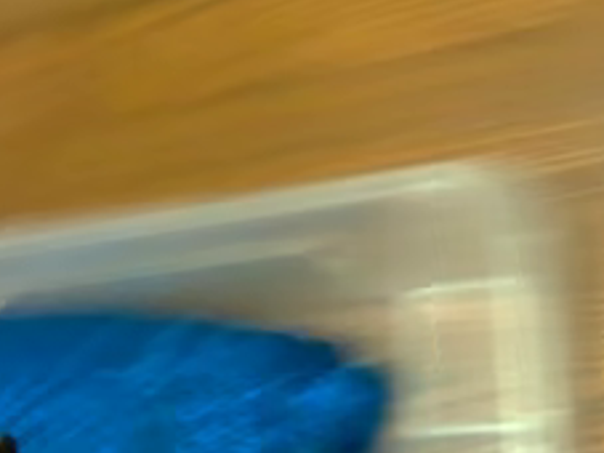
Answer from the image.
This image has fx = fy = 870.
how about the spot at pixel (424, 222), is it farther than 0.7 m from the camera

No.

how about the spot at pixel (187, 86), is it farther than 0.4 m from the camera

Yes.

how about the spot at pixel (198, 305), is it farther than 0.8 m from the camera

No.

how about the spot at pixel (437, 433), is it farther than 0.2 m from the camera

Yes.

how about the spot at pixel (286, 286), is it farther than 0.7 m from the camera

No.

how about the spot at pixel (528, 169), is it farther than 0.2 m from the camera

Yes.

